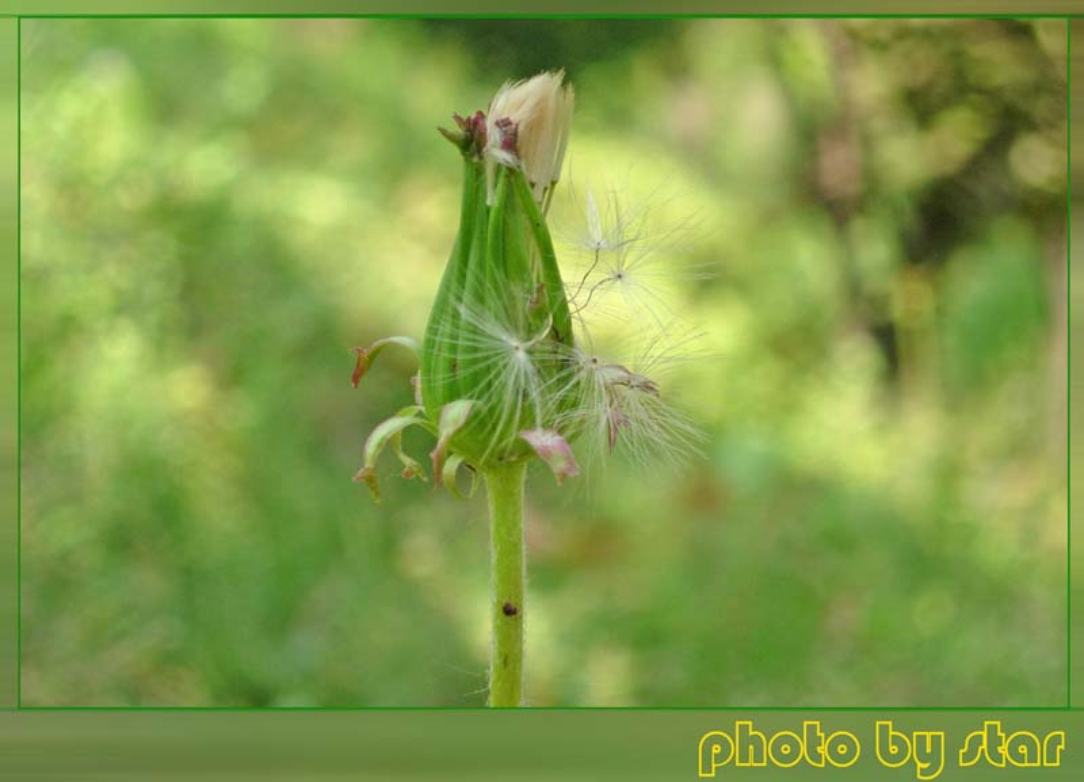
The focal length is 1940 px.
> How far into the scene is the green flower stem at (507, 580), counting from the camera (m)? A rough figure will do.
0.14 m
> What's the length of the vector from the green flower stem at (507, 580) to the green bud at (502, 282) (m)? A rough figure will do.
0.02 m
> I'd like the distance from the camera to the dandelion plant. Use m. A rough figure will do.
0.14 m
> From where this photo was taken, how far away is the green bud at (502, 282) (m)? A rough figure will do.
0.14 m
